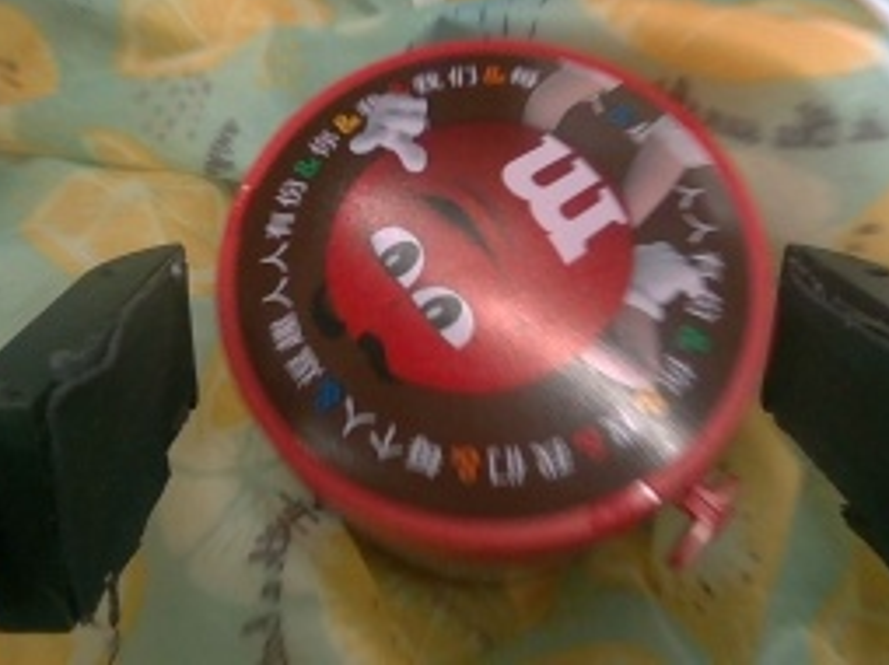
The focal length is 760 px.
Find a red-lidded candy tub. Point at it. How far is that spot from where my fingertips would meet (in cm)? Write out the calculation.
Where the fingertips would meet: at (475, 288), depth: about 11.2 cm
Red-lidded candy tub: at (491, 288), depth: about 8.3 cm
Ahead = object depth - fingertip depth = 8.3 - 11.2 = -2.9 cm
Right of the fingertips: about 0.0 cm
Down from the fingertips: about -0.2 cm
Straight-line distance = sqrt(ahead^2 + right^2 + down^2) = sqrt((-2.9)^2 + 0.0^2 + (-0.2)^2) = 2.9 cm
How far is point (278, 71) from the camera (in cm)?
14.6
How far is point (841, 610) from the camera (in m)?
0.111
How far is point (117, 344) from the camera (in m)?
0.072
